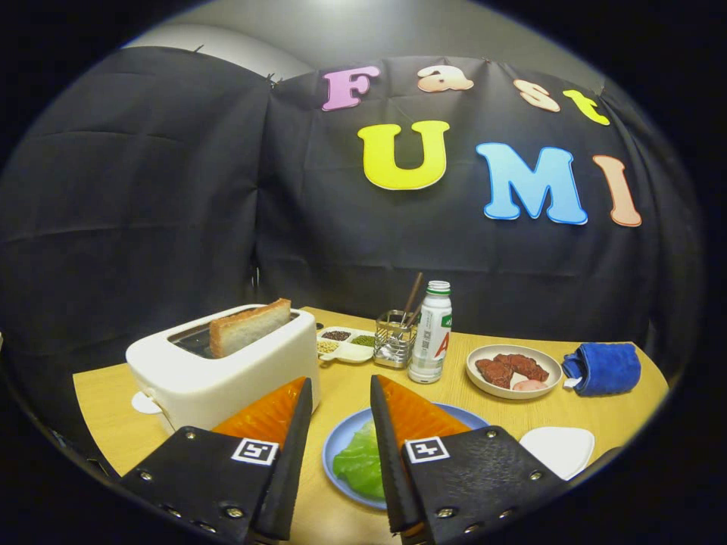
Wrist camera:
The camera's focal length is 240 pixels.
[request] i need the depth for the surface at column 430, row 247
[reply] It's roughly 70.2 centimeters from the lens.
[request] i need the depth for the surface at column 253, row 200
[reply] It's roughly 86.9 centimeters from the lens.
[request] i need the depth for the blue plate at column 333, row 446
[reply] It's roughly 21.1 centimeters from the lens.
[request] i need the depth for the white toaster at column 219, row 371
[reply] It's roughly 14.0 centimeters from the lens.
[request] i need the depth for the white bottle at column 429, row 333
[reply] It's roughly 37.9 centimeters from the lens.
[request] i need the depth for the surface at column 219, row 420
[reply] It's roughly 12.2 centimeters from the lens.
